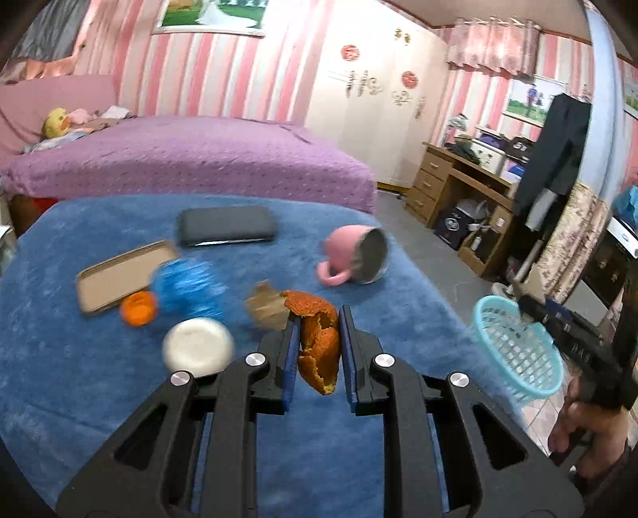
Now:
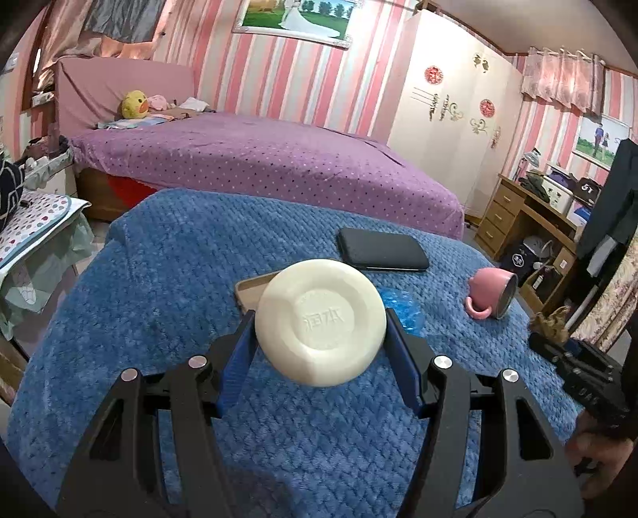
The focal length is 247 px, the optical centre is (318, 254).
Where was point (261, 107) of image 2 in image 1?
[180, 106]
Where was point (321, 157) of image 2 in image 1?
[221, 147]
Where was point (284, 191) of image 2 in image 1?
[183, 186]
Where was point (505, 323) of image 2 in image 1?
[378, 288]
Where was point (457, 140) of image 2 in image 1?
[378, 114]
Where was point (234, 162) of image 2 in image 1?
[135, 165]
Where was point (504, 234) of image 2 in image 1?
[434, 200]
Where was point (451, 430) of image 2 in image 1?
on the gripper
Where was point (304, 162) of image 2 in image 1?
[201, 154]
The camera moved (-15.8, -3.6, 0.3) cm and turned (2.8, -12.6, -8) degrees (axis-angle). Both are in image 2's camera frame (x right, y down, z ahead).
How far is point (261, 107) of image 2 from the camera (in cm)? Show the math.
Same point in image 1: (180, 106)
Lens distortion: too large to triangulate
Estimated depth ~ 237.2 cm
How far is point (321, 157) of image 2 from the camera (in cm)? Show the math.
Same point in image 1: (221, 147)
Lens distortion: too large to triangulate
Estimated depth ~ 97.8 cm
